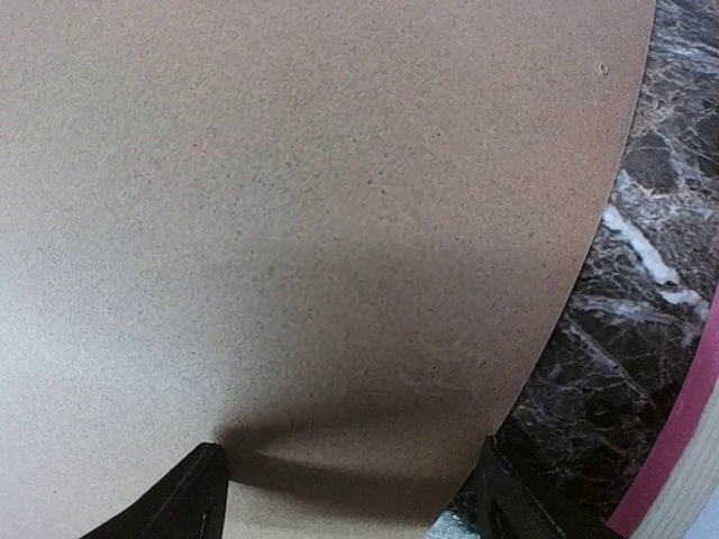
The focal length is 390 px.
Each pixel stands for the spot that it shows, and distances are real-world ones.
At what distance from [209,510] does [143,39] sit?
132 millimetres

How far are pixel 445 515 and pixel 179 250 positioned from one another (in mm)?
108

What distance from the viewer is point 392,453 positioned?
0.312 feet

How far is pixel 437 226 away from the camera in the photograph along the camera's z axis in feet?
0.291

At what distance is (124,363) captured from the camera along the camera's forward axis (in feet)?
0.309

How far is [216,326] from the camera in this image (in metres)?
0.093

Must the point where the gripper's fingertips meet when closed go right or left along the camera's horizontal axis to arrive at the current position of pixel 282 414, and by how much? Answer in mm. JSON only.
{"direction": "left", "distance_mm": 18}

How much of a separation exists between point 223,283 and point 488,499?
0.286ft

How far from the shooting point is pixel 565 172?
8.5 centimetres

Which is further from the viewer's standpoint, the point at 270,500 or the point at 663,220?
the point at 270,500

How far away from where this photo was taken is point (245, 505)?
0.099 metres

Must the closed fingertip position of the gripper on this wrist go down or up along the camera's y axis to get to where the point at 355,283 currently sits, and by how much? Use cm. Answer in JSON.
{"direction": "up", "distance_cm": 4.9}

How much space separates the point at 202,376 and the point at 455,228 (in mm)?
74

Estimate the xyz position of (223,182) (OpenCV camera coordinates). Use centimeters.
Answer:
(-3.1, -2.2, 9.1)

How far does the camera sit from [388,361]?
0.092 m

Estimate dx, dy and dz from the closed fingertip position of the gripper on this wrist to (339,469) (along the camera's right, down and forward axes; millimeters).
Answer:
(-3, 3, 3)

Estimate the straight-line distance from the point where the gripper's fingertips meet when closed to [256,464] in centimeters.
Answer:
2.7

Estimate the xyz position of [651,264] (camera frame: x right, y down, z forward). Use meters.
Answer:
(0.078, -0.002, 0.079)

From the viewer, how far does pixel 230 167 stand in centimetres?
9.0

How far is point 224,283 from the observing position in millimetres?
92

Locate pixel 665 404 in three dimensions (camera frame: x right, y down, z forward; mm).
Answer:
(83, 35, 73)

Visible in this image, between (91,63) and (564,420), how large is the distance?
0.174 metres

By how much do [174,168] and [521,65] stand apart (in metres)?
0.094
